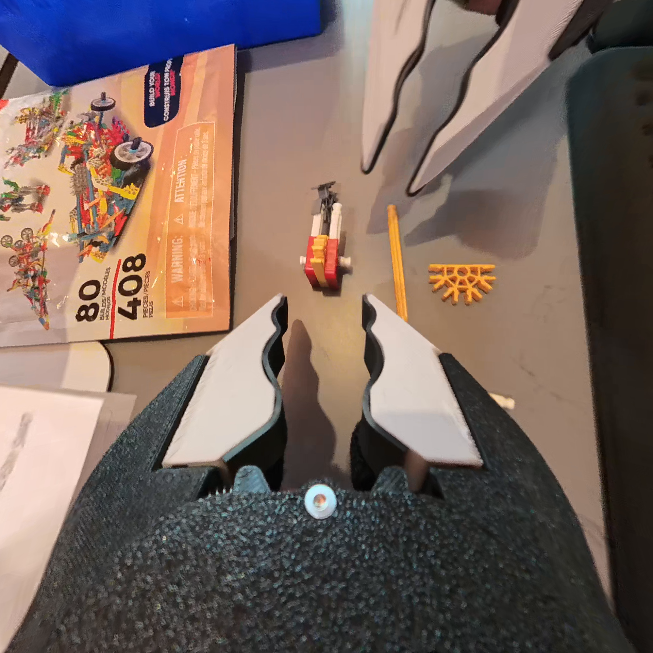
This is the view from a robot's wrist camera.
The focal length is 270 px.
[request] Distance from camera to the surface at (616, 102): does it exceed 11 cm?
[reply] yes
[request] Is the surface at (541, 16) further away from the camera than the surface at (609, 95)?
[reply] no
[request] Give me the depth of the surface at (354, 177). Report lengths in cm.
[reply] 19.9 cm
[request] From where the camera sits, does the surface at (540, 65) lie nearer than the surface at (91, 235)?
[reply] yes
